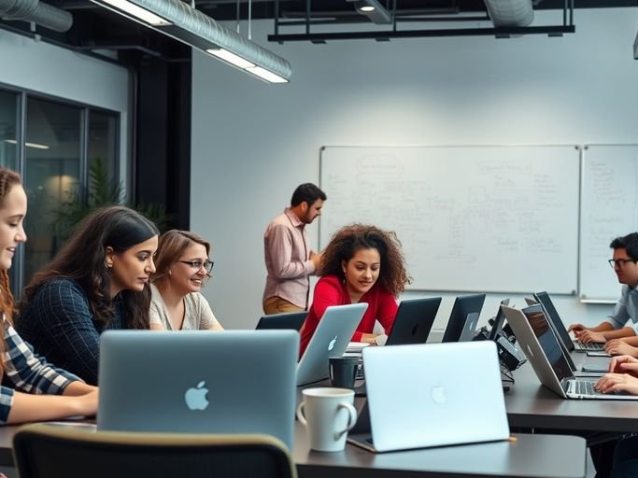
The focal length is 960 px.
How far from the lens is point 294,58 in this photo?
7.39m

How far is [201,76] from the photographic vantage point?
25.1 ft

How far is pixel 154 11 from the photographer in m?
4.54

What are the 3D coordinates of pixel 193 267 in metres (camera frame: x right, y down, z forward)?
(-0.46, 0.11, 3.60)

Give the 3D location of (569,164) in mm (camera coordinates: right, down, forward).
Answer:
(1783, -530, 6777)

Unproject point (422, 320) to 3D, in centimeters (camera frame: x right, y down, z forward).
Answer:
(38, 30, 347)

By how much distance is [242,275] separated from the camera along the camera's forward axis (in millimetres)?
7495

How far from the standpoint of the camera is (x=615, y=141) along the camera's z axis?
264 inches

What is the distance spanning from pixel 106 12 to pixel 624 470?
18.9 feet

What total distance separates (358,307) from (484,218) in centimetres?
402

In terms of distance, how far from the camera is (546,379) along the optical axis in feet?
9.28

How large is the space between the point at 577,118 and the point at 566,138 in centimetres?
17

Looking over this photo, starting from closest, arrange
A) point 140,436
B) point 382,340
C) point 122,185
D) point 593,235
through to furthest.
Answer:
point 140,436 → point 382,340 → point 593,235 → point 122,185

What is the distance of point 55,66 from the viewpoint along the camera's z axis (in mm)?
7092

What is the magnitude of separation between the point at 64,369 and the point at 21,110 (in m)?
4.38

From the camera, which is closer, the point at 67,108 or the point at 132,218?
the point at 132,218

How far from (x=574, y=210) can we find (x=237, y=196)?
101 inches

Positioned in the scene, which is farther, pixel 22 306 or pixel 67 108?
pixel 67 108

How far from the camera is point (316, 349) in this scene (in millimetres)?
2947

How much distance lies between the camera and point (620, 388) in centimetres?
263

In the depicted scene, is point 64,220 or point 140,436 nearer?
point 140,436

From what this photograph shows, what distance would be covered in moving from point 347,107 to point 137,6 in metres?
3.03

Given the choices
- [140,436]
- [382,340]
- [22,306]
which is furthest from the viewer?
[382,340]
